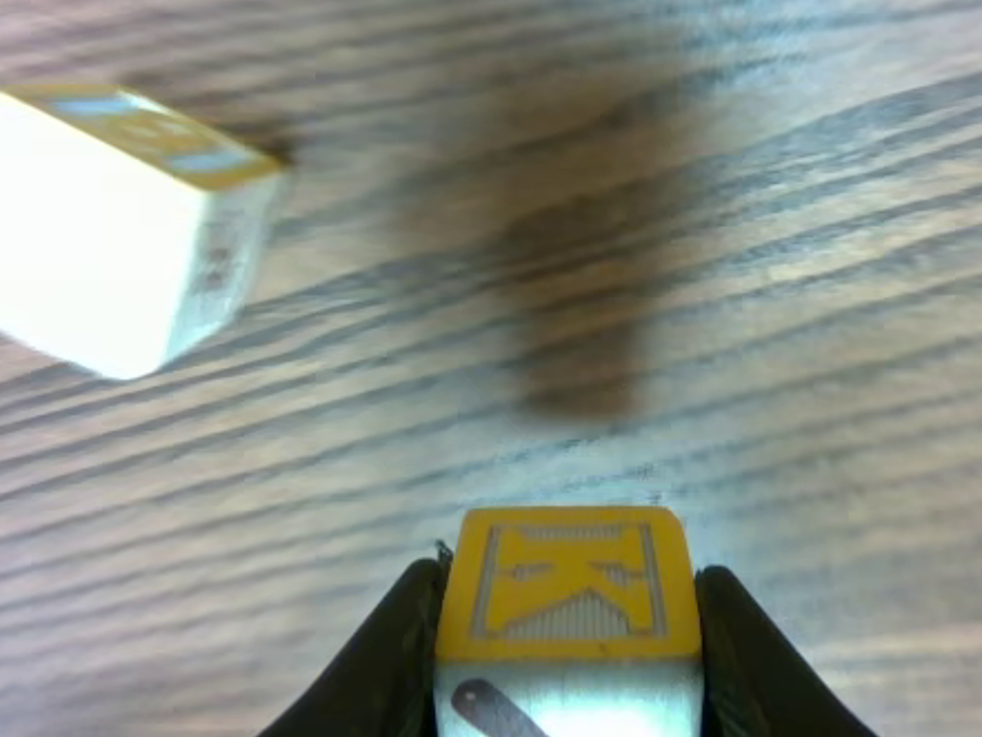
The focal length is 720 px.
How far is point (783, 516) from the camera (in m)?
0.143
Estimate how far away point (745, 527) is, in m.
0.144
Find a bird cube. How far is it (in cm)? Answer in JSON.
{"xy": [94, 234], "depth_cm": 9.3}
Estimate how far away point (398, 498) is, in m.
0.142
